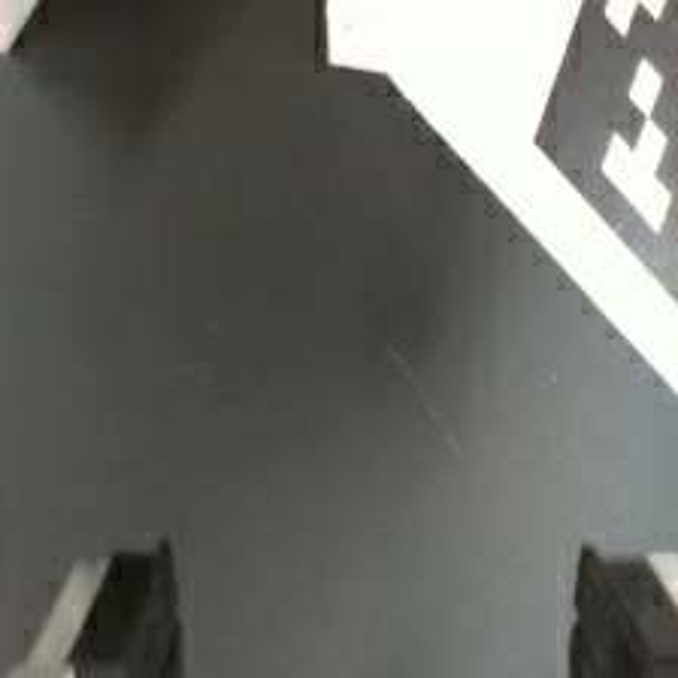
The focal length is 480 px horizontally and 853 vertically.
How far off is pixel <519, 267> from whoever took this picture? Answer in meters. about 0.127 m
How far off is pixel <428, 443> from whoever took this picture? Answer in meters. about 0.131 m
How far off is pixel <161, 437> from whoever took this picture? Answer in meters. about 0.129 m
